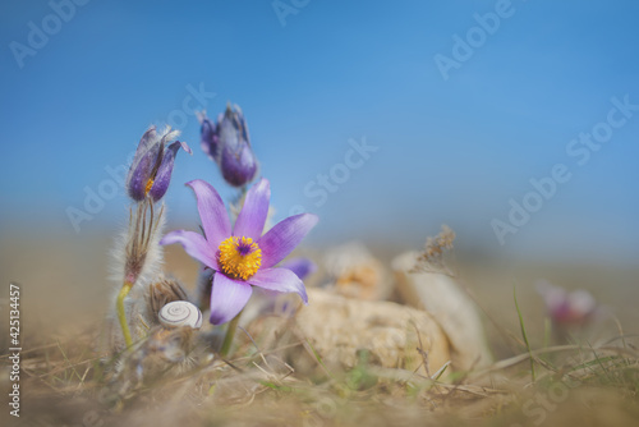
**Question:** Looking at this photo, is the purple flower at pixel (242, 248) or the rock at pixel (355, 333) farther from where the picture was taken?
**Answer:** the rock

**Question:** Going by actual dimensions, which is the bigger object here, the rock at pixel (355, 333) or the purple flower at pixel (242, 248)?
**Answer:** the rock

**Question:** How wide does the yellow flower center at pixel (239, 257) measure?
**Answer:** approx. 1.7 centimeters

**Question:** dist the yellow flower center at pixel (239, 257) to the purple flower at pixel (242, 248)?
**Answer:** approx. 0.4 centimeters

